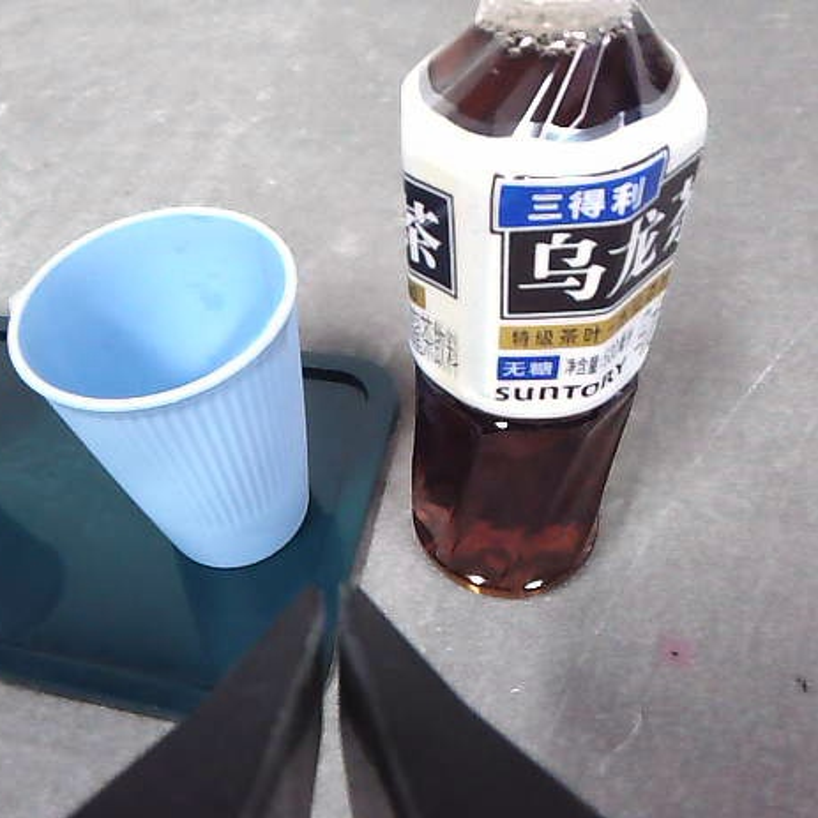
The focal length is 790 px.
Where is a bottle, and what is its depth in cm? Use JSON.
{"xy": [553, 124], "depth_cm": 14.8}
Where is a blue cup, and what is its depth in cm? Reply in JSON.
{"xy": [154, 331], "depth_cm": 28.1}
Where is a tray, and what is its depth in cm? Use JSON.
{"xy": [16, 569], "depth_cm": 30.6}
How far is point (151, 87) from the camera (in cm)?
53.8
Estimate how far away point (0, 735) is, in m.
0.27
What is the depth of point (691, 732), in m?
0.25
